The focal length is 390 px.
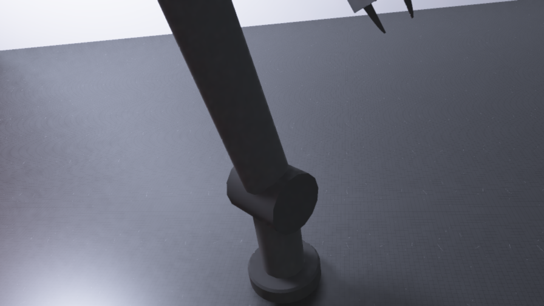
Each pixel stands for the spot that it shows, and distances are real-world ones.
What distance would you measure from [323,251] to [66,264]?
55.7cm

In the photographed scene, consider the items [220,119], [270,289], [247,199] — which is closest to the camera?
[220,119]

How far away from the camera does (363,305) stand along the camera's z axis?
67.3 cm

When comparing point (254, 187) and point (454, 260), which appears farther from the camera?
point (454, 260)

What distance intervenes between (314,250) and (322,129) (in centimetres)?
54.9

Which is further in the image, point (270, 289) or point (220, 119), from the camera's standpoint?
point (270, 289)

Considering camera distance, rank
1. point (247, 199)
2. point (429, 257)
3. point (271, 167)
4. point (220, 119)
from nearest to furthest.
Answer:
1. point (220, 119)
2. point (271, 167)
3. point (247, 199)
4. point (429, 257)

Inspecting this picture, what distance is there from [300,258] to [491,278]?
33.2 centimetres

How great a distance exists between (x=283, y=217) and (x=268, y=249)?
0.10 metres

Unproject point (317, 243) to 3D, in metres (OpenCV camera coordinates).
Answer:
(0.094, 0.186, 0.813)

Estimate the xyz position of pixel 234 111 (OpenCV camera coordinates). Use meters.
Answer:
(-0.048, -0.053, 0.505)

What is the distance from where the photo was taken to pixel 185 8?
0.42m

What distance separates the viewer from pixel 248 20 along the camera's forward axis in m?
2.53

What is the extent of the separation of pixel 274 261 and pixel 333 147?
0.52m

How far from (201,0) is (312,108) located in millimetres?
974

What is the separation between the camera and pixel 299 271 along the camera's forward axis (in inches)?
27.97

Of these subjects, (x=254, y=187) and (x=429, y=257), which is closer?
(x=254, y=187)

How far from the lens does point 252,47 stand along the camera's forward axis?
2.13m

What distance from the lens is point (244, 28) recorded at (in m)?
2.51

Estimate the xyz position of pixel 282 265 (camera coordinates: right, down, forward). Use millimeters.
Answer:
(17, 196, 685)

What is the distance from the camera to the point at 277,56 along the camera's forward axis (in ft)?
6.33

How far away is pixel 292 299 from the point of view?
0.69m

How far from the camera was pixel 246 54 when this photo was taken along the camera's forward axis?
19.09 inches
